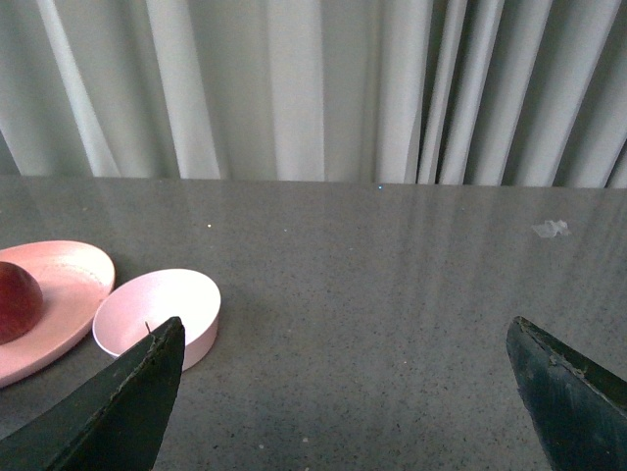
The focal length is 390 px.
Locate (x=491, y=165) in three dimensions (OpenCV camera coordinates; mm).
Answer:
(307, -130, 672)

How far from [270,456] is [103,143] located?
637 millimetres

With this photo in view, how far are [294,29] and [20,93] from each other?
50.8cm

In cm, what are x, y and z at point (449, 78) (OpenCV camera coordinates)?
(20.5, -24.4, 58.7)

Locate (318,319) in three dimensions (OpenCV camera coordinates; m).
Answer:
(0.006, 0.086, 0.425)

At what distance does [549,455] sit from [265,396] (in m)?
0.292

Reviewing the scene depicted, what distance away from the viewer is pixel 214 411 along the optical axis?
33.4cm

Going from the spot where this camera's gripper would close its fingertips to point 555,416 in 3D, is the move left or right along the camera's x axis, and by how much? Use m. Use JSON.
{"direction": "right", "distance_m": 0.044}

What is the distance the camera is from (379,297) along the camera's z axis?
1.489 feet

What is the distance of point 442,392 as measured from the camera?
35.0 cm

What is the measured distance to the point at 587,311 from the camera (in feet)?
1.425

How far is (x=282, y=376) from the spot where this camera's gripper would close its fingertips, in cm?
28.5

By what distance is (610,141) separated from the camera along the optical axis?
0.629 m

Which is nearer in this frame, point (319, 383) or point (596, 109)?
point (319, 383)

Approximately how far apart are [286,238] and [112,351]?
27.0 centimetres

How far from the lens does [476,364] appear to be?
1.227 ft

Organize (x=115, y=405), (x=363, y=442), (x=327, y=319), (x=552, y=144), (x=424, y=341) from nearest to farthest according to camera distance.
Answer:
(x=115, y=405) → (x=363, y=442) → (x=424, y=341) → (x=327, y=319) → (x=552, y=144)

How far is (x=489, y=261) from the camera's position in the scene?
0.514 meters

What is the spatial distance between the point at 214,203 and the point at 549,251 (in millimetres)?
508

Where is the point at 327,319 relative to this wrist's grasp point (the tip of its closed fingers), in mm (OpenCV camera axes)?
(7, 63, 324)

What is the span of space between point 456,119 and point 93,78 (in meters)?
0.595

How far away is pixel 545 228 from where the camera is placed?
0.582m

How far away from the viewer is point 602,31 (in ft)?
1.744

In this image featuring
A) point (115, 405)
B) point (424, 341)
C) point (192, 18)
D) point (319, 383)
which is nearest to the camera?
point (115, 405)

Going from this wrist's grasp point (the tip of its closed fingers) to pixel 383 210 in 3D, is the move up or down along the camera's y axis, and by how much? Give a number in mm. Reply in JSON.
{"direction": "up", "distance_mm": 70}

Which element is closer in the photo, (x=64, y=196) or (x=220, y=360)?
(x=220, y=360)

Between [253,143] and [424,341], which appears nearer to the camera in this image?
[424,341]
